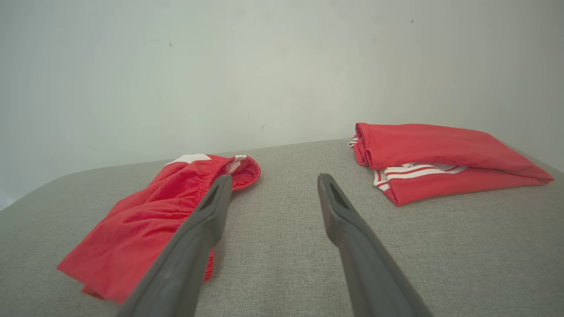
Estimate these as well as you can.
Q1. Compared with point (x=374, y=267), is point (x=475, y=259) farther from the camera? Yes or no?
A1. Yes

Q2. Compared with point (x=506, y=157), is point (x=280, y=43) farther from the camera? Yes or no?
A2. Yes

Q3. Compared with point (x=48, y=27), is point (x=200, y=237) farther from the camera? Yes or no?
A3. No

Q4. I'd like the distance from the camera to point (x=127, y=60).
A4. About 548mm

Q5. Kindly provide the distance between point (x=506, y=157) and point (x=475, y=259).
A5. About 174mm

